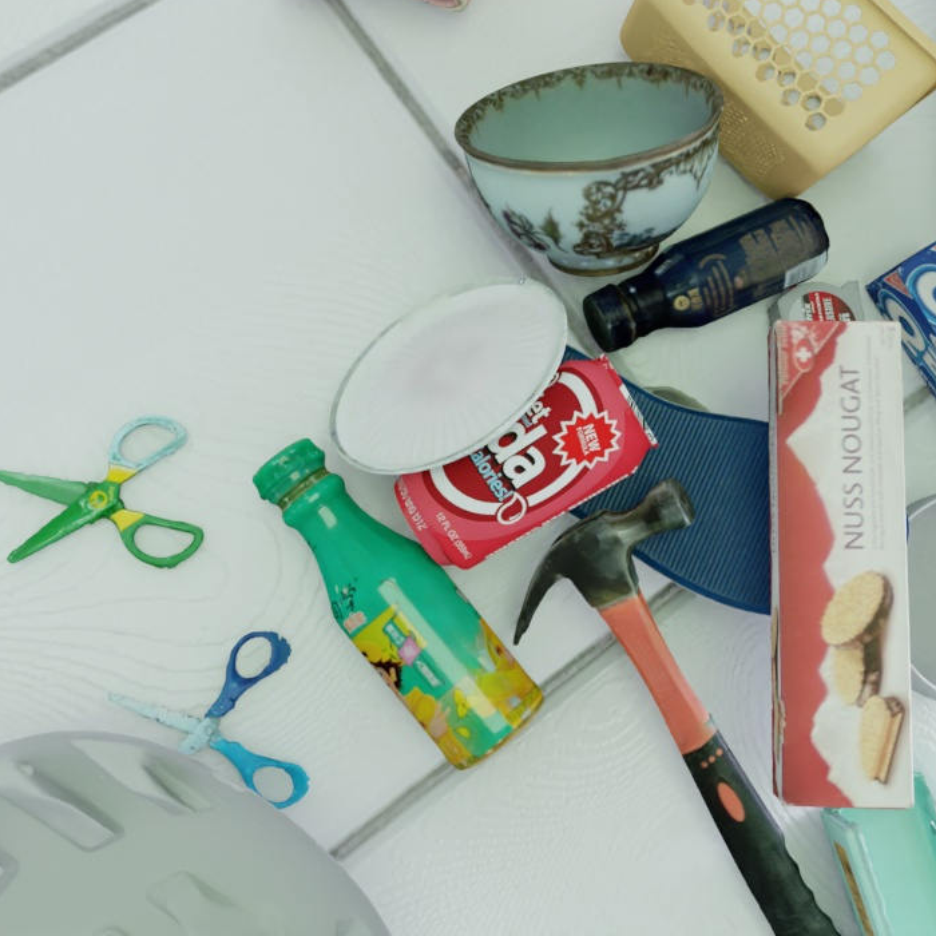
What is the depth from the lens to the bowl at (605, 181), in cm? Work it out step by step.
Edges: (454, 131), (719, 131)
Real size across the view ~ 16.2 cm
Apparent size = 719 - 454 = 265 px
Focal length ~ 1230 px
Depth = focal length * real size / apparent size = 1230 * 16.2 / 265 = 75.2 cm
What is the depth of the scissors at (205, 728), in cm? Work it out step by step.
Edges: (109, 697), (307, 790)
Real size across the view ~ 12.8 cm
Apparent size = sqrt((307 - 109)**2 + (790 - 697)**2) = 219 px
Depth = focal length * real size / apparent size = 1230 * 12.8 / 219 = 71.9 cm
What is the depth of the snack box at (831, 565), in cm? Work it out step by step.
Edges: (840, 321), (843, 808)
Real size across the view ~ 27.6 cm
Apparent size = sqrt((843 - 840)**2 + (808 - 321)**2) = 487 px
Depth = focal length * real size / apparent size = 1230 * 27.6 / 487 = 69.7 cm
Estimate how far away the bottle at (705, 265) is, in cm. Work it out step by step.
Edges: (587, 327), (825, 227)
Real size across the view ~ 16.4 cm
Apparent size = sqrt((825 - 587)**2 + (327 - 227)**2) = 258 px
Depth = focal length * real size / apparent size = 1230 * 16.4 / 258 = 78.2 cm
